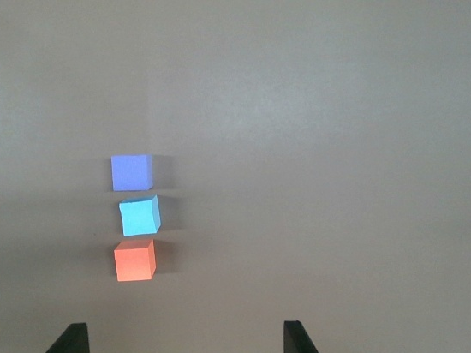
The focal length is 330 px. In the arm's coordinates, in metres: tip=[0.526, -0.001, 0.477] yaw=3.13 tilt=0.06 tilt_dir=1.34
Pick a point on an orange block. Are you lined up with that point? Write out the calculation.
Orange block: at (134, 254)
Where the gripper would land: (203, 194)
Error right in the image ≈ -0.123 m
Error up in the image ≈ -0.100 m
Image right, in the arm's axes = (cos(yaw), sin(yaw)) = (cos(3.13), sin(3.13)) = (-1.000, 0.012)
Image up, in the arm's axes = (-sin(yaw), cos(yaw)) = (-0.012, -1.000)
Move = error right × image right + error up × image up = -0.123 × (-1.000, 0.012) + (-0.100) × (-0.012, -1.000) = (0.124, 0.099) m
Target = tip + move = (0.526, -0.001) + (0.124, 0.099) = (0.650, 0.098) m
Length of the move = √(0.124² + 0.099²) = 0.159 m
Lined up (within 0.02 m)? 0.159 ≥ 0.02, so no
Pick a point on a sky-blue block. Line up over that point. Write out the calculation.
Sky-blue block: at (140, 214)
Where the gripper would land: (203, 194)
Error right in the image ≈ -0.108 m
Error up in the image ≈ -0.026 m
Image right, in the arm's axes = (cos(yaw), sin(yaw)) = (cos(3.13), sin(3.13)) = (-1.000, 0.012)
Image up, in the arm's axes = (-sin(yaw), cos(yaw)) = (-0.012, -1.000)
Move = error right × image right + error up × image up = -0.108 × (-1.000, 0.012) + (-0.026) × (-0.012, -1.000) = (0.108, 0.025) m
Target = tip + move = (0.526, -0.001) + (0.108, 0.025) = (0.634, 0.024) m
Length of the move = √(0.108² + 0.025²) = 0.111 m
Lined up before moving (within 0.02 m)? 0.111 ≥ 0.02, so no
